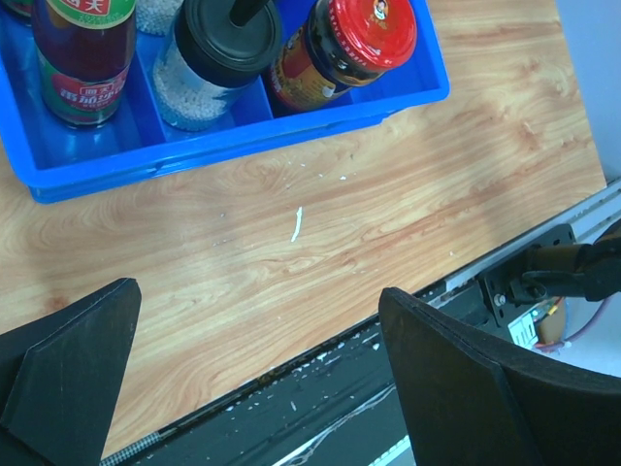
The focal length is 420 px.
(1) how much further forward from the fingertips to the red-lidded jar at pixel 352,43
In millimeters, please. Format: JSON
Solution: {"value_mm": 166}
(2) Which way, and how far, should the hand shift sideways to be centered on the blue bin at pixel 44,154? In millimeters, please. Format: JSON Positive means right.
Solution: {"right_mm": -153}
(3) How far do I shift left or right to line up with the red-lidded jar at pixel 352,43? In millimeters, please. Format: JSON Use signs: + is right.
Solution: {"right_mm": 53}
(4) Still short of the blue bin at pixel 44,154 after the jaws advance 300 mm straight ahead? Format: JSON
Solution: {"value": false}
